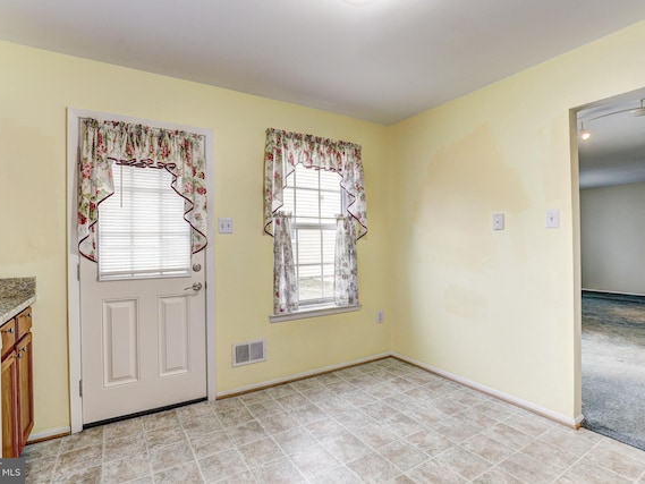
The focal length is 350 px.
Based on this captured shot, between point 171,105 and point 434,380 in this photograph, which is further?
point 434,380

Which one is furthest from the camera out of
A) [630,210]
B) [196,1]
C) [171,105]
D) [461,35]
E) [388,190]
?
[630,210]

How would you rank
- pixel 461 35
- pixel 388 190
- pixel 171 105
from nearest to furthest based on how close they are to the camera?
pixel 461 35 → pixel 171 105 → pixel 388 190

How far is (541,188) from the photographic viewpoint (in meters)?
2.54

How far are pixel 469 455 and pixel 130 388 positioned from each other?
88.3 inches

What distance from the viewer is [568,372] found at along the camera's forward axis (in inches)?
94.8

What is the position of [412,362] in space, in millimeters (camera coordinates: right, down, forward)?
(890, 1202, 3544)

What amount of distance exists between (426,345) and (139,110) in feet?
10.4

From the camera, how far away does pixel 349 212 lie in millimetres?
3419

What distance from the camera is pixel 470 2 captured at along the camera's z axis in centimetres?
184

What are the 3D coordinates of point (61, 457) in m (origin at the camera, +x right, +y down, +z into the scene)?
(-1.51, 1.25, 1.97)

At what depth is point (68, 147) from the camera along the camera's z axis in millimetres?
2233

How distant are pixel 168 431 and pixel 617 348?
4.61 metres

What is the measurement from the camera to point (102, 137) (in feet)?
7.53

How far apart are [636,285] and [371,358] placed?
756 centimetres

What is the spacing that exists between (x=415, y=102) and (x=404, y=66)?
711 mm

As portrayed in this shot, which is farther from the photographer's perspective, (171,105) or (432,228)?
(432,228)

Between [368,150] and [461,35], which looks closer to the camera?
[461,35]

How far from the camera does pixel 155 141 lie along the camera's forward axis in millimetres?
2468

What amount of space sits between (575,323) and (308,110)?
2655 mm

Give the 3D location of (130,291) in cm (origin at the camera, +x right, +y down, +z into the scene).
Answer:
(-136, 35, 244)

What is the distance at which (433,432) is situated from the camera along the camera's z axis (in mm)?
2297

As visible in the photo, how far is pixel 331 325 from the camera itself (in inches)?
132
